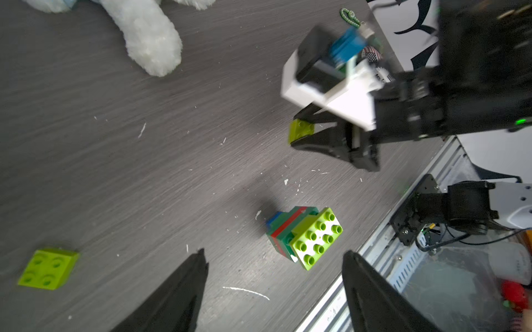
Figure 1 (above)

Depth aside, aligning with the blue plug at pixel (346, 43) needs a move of 1.9 in right and 3.8 in up.
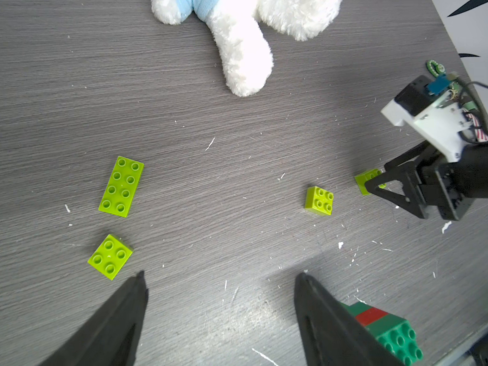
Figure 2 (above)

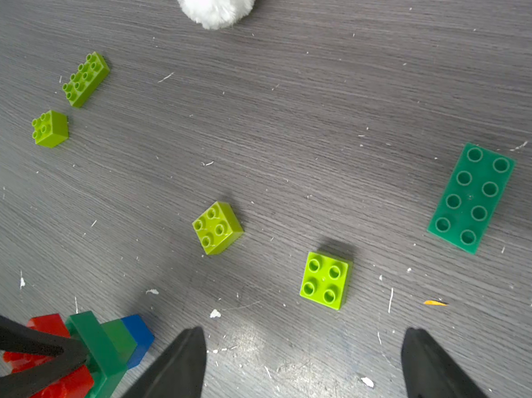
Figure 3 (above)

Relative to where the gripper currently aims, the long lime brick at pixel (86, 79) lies 11.4 in left and 0.5 in up.
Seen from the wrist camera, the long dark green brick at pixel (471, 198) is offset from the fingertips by 4.1 in right.
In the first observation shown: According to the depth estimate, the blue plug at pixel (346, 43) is 4.7 in from the camera.
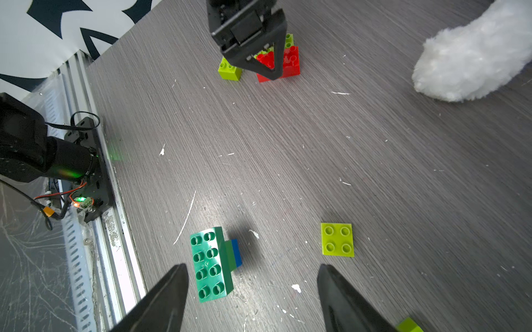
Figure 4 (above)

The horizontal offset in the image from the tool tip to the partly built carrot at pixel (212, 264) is 1.8 in left.
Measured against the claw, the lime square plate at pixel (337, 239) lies right.
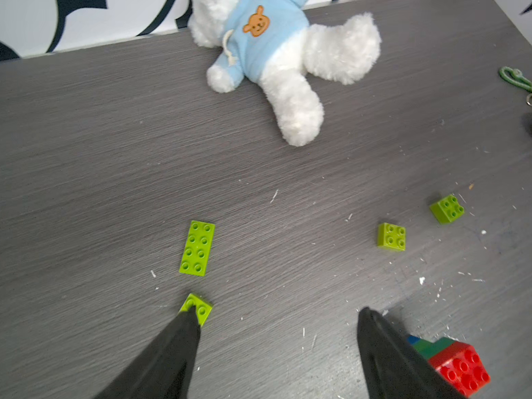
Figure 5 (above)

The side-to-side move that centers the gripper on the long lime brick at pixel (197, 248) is 3.9 in left.
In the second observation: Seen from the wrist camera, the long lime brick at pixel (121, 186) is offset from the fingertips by 4.4 in left.
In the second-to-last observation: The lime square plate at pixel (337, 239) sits 8.0 in from the camera.
